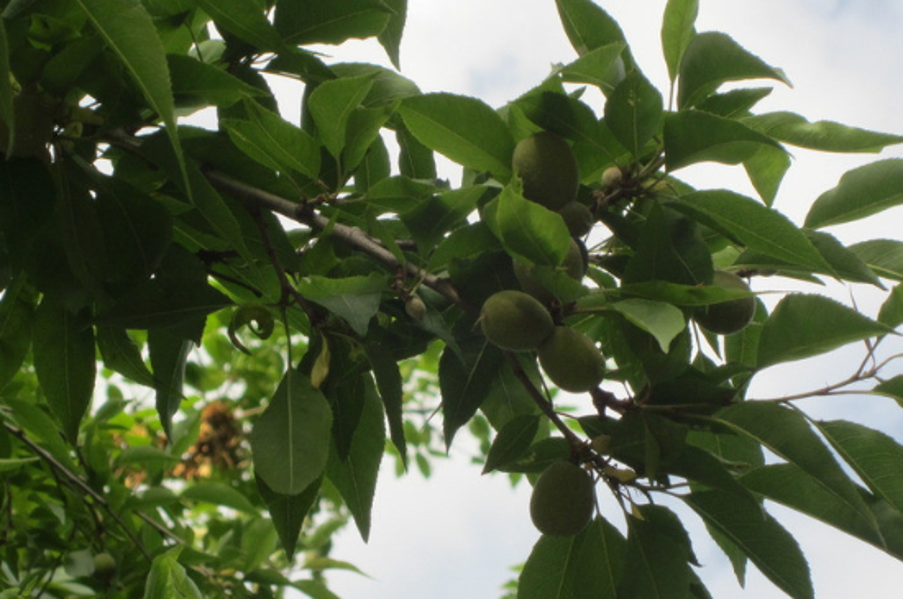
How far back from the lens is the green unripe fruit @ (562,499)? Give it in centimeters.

65.9

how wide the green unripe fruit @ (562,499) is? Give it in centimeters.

2.7

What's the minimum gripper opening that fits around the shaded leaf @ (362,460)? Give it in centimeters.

2.6

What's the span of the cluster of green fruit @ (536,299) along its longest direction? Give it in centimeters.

10.5

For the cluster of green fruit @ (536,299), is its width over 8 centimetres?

no

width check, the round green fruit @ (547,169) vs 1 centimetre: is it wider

yes

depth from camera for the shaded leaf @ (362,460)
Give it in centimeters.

75.9

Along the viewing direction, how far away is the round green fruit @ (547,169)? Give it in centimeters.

66.0

